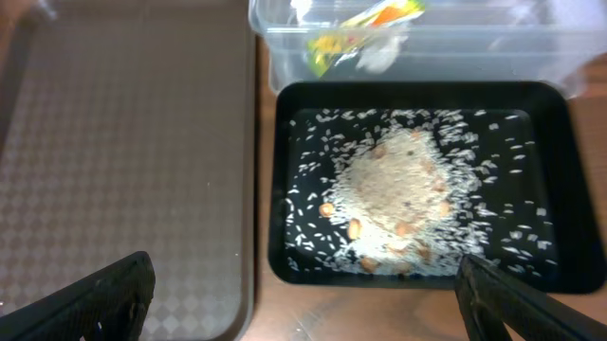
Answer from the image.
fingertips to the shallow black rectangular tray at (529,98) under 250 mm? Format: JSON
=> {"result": false}
